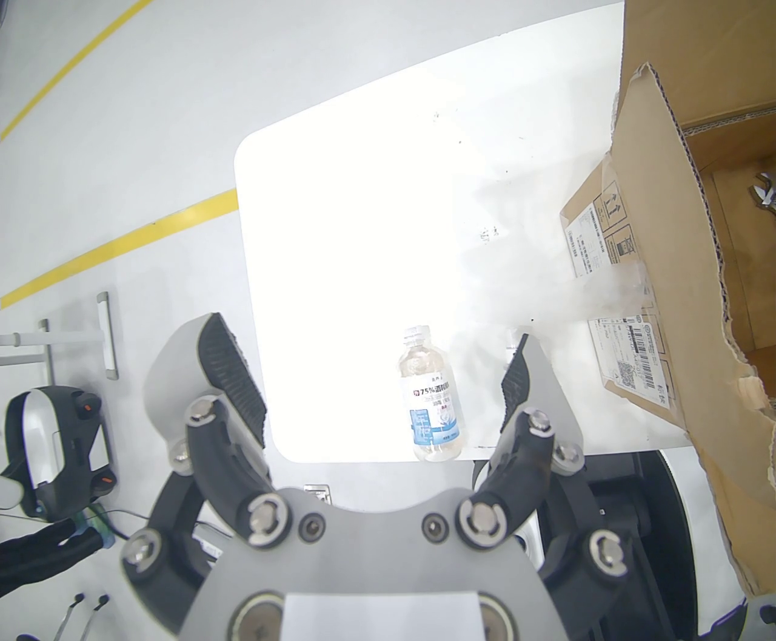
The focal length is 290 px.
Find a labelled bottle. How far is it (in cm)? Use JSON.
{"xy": [428, 396], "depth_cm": 37.0}
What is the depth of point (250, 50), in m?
1.291
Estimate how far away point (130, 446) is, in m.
1.492
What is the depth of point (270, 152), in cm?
50.3
